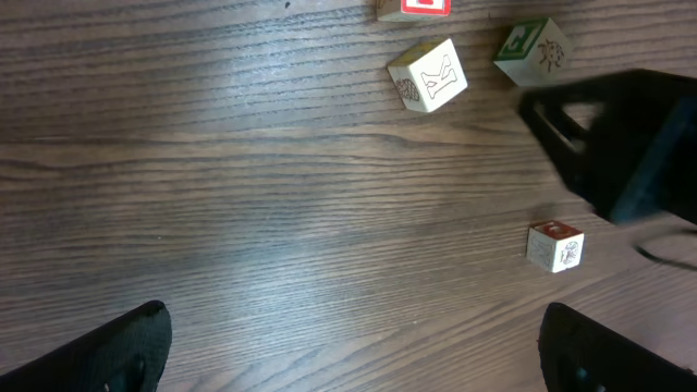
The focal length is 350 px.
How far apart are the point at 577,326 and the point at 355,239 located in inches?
6.86

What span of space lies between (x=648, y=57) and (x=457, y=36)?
0.193 meters

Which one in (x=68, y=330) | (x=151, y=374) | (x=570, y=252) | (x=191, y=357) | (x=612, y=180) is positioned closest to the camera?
(x=151, y=374)

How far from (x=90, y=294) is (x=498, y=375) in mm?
359

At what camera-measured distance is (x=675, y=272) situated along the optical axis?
0.418 metres

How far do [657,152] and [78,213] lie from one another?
0.281m

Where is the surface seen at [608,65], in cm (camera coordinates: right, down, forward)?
(20.8, -10.5, 28.1)

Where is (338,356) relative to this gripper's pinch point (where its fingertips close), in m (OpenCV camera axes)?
(-0.008, 0.090, 0.178)

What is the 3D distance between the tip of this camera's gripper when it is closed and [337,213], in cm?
14.2

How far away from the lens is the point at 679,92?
0.485ft

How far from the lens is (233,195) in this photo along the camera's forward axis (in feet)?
0.681

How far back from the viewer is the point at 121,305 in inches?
8.02

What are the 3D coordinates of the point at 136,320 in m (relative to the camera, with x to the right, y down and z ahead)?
(-0.049, 0.028, 0.080)

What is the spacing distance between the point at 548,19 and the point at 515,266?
0.657 feet

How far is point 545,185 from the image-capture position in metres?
0.296

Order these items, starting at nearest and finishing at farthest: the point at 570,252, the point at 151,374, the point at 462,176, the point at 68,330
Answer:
the point at 151,374 → the point at 68,330 → the point at 462,176 → the point at 570,252

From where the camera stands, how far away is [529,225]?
0.305 m

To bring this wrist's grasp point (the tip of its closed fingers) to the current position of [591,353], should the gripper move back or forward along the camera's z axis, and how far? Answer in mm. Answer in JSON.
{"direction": "back", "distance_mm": 22}

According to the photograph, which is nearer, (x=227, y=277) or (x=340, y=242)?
(x=227, y=277)

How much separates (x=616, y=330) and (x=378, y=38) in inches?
17.27

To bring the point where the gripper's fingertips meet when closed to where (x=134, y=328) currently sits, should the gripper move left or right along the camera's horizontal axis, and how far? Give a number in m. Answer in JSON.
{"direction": "left", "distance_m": 0.047}

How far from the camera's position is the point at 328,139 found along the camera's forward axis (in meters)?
0.218

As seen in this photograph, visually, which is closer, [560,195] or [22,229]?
[22,229]

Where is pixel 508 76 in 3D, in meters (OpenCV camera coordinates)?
(0.113, -0.086, 0.250)

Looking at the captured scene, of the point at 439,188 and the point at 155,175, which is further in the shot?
the point at 439,188

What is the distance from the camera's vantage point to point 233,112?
0.194m

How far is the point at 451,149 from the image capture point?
0.252 m
